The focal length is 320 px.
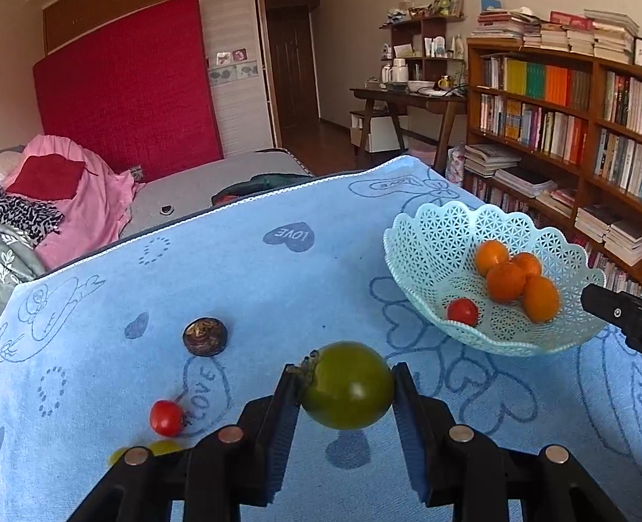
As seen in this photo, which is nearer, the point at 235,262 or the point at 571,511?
the point at 571,511

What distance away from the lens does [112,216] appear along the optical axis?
1470mm

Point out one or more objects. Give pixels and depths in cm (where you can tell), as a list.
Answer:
- blue cloth (254, 279): 35.1 cm
- dark brown round fruit (204, 336): 26.5 cm
- large green tomato (348, 385): 9.7 cm
- bookshelf (612, 116)
- pale lattice basket (433, 237): 33.0 cm

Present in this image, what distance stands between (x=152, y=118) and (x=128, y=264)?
2.76 meters

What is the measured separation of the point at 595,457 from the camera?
133mm

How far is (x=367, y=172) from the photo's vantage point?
58.5 centimetres

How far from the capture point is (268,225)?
451mm

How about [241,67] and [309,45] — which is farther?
[309,45]

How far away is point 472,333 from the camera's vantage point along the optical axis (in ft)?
0.58

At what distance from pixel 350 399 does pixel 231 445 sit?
4.3cm

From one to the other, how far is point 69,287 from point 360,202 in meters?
0.46

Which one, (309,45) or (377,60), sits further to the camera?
(309,45)

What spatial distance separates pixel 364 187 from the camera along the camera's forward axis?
1.674 ft

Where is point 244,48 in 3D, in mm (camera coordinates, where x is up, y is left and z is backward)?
(2210, 825, -2769)

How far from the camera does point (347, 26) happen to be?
129.07 inches

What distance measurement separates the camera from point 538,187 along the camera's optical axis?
1331mm

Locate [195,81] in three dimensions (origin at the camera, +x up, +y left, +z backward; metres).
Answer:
(1.648, 1.160, -2.473)

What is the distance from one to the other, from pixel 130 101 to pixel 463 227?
312.3 cm
